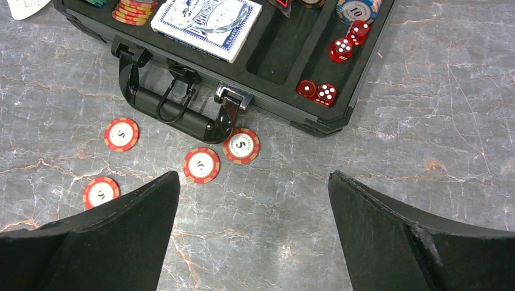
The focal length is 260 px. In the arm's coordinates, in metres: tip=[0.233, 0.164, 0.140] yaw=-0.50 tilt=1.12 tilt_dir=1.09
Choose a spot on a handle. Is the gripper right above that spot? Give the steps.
Handle: pixel (170, 112)
Spot straight below the gripper: (259, 190)
Gap right in the image ≈ -0.093 m
Gap up in the image ≈ 0.079 m
Image right, in the arm's axes = (cos(yaw), sin(yaw)) = (cos(-0.50), sin(-0.50)) = (0.878, -0.479)
Image up, in the arm's axes = (-sin(yaw), cos(yaw)) = (0.479, 0.878)
Move = gap right * image right + gap up * image up = -0.093 * (0.878, -0.479) + 0.079 * (0.479, 0.878) = (-0.044, 0.114) m
Goal = tip + move = (0.233, 0.164) + (-0.044, 0.114) = (0.189, 0.278) m
Distance to move = sqrt((-0.044)^2 + 0.114^2) = 0.122 m
Lined up (within 0.02 m)? 0.122 >= 0.02, so no
